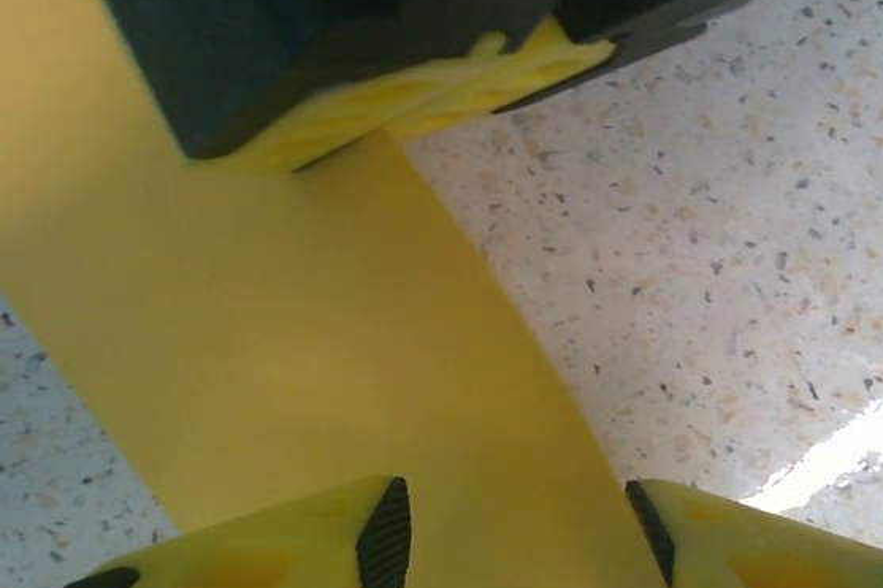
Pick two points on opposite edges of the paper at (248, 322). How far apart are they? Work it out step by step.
Actual size ≈ 8.7 cm
Opposite edges: (108, 429), (427, 188)
Size in the image = √((427 - 108)² + (429 - 188)²) = 400 px
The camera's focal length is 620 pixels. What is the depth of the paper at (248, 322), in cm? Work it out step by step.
Depth = focal length × actual size / size in the image = 620 × 8.7 / 400 = 13.5 cm
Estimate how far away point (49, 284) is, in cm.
13.4
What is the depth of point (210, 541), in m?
0.068
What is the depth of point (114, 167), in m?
0.133
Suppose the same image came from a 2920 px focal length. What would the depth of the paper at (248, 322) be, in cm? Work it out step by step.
Depth = focal length × actual size / size in the image = 2920 × 8.7 / 400 = 63.5 cm
